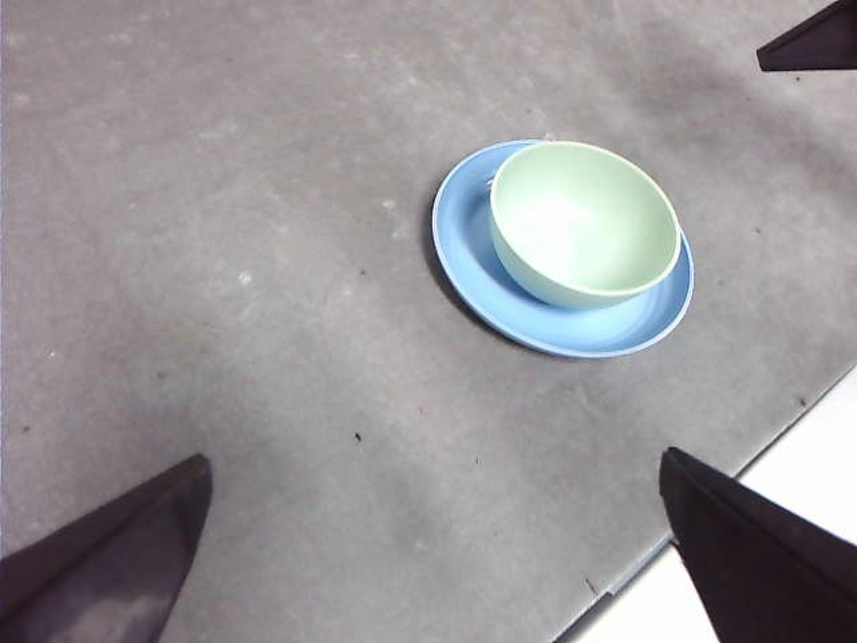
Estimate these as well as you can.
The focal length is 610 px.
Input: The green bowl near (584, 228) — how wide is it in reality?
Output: Approximately 13.2 cm.
